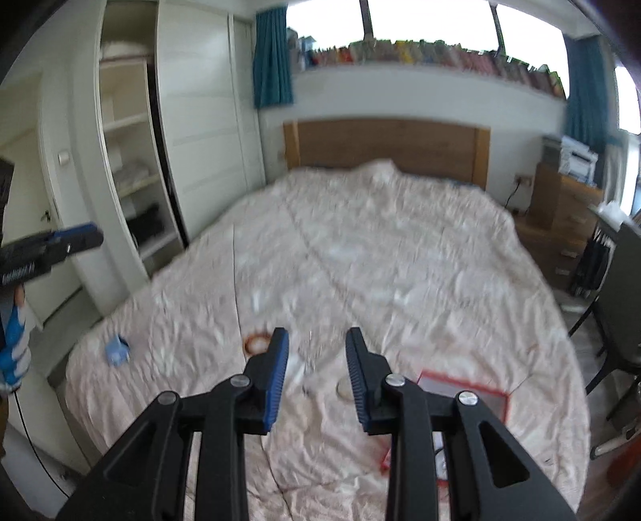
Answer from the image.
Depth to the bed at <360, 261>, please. Approx. 82.8 centimetres.
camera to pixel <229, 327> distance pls Approx. 62.0 centimetres.
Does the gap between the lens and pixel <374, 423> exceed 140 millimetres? No.
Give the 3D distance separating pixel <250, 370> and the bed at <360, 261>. Approx. 76.6 centimetres.
